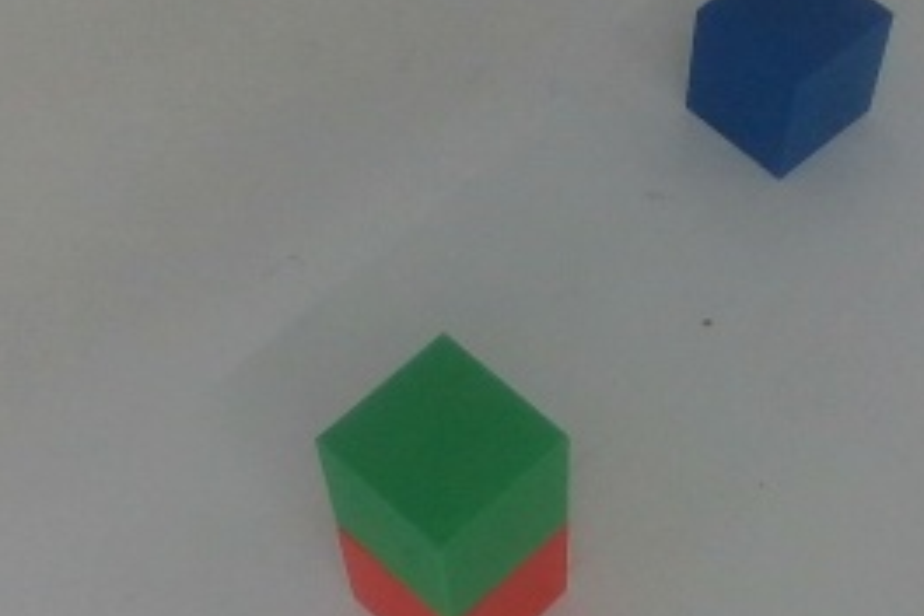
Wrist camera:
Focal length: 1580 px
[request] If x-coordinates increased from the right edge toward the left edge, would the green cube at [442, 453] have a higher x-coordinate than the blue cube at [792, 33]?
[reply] yes
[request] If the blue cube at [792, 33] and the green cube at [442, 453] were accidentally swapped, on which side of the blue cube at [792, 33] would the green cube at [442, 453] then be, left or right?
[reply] right
